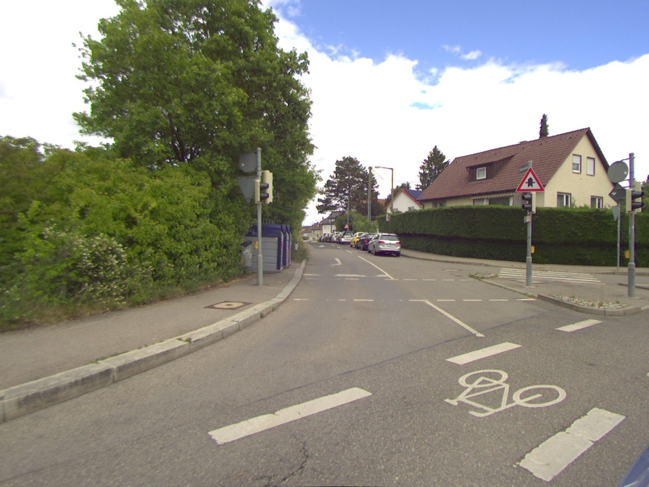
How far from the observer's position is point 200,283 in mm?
9935

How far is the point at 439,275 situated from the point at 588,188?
2215 cm

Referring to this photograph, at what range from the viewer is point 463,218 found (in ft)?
77.7

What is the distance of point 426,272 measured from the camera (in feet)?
51.7

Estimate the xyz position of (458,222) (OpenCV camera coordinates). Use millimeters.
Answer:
(8111, -1219, 24076)

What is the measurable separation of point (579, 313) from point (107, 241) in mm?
9161

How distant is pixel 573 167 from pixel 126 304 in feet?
102

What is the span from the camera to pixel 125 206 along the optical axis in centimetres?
837

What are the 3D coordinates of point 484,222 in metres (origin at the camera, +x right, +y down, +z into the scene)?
(9.20, -1.16, 22.68)

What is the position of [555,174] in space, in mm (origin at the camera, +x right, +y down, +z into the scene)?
(16382, -4691, 27788)

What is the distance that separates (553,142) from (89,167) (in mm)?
32429

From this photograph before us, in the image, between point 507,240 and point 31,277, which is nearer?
point 31,277

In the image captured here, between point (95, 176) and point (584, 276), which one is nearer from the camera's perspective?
point (95, 176)

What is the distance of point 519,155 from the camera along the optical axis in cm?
3270

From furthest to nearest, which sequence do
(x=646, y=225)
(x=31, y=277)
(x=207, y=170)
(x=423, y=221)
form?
1. (x=423, y=221)
2. (x=646, y=225)
3. (x=207, y=170)
4. (x=31, y=277)

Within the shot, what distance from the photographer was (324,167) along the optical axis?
20.2 m

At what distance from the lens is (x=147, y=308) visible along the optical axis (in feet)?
24.1

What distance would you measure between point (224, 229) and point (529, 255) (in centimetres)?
1758

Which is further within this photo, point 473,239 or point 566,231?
point 473,239

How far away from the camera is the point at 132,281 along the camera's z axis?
7589 mm

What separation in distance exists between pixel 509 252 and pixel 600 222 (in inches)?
185

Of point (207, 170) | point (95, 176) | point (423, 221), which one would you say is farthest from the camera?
point (423, 221)

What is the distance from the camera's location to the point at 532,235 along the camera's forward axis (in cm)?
2142
